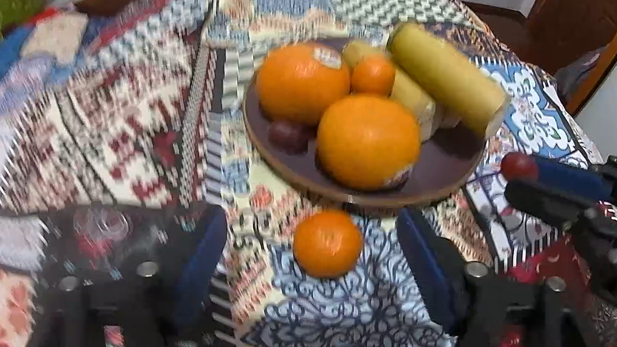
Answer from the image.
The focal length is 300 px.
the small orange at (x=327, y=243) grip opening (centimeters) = 3.6
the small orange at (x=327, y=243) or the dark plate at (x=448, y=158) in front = small orange
